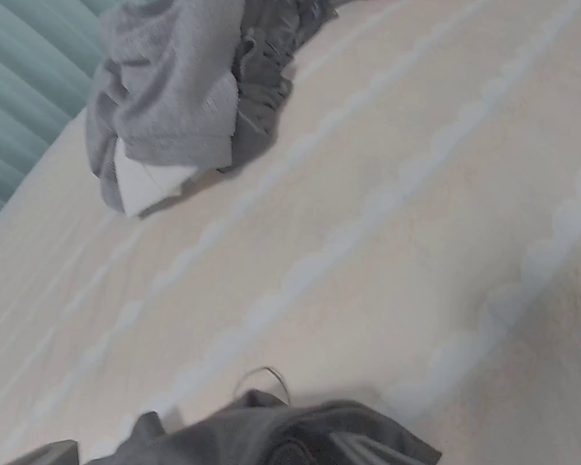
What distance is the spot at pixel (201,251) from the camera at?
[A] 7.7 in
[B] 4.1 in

[A]

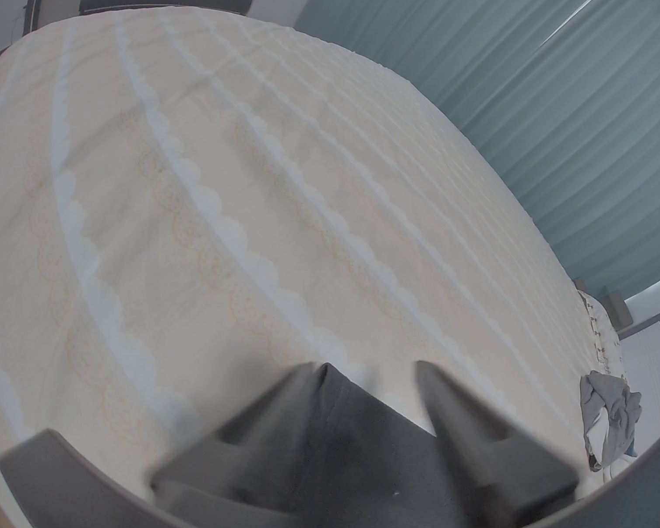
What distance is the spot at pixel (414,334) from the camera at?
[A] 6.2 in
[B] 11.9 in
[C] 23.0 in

[A]

